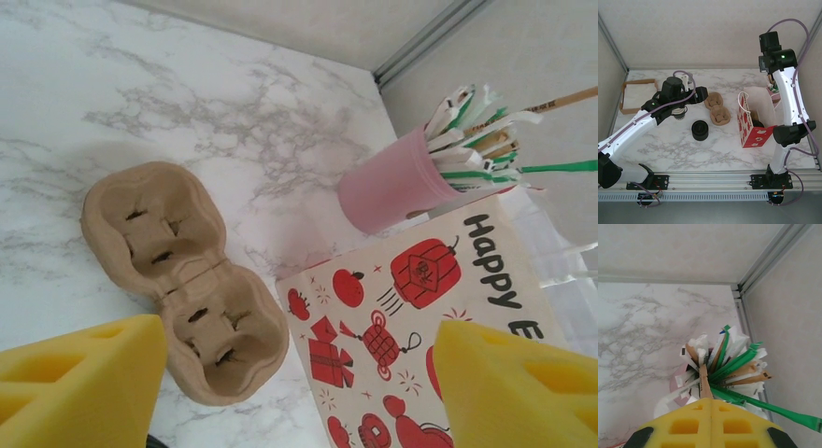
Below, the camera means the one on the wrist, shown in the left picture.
- What is the distance between the camera and the pink cup at (x=388, y=187), in millimeters?
- Around 490 millimeters.
- Is the gap between the camera and pixel (x=446, y=262) smaller than 100 millimeters?
- No.
- how far is pixel (x=493, y=132) from pixel (x=111, y=273) in real life
I need it in millimeters.
- They're about 461 millimeters apart.
- Which has more distance from the camera: pixel (x=493, y=132) or pixel (x=476, y=245)?
- pixel (x=493, y=132)
- Q: distance between pixel (x=526, y=15) and pixel (x=390, y=83), in millimeters?
- About 272 millimeters apart.
- Estimate how far from the lens pixel (x=194, y=85) is. I need it in millimeters.
- Estimated at 467 millimeters.
- What's the range from the camera to pixel (x=526, y=15), in millimeters?
- The depth is 608 millimeters.
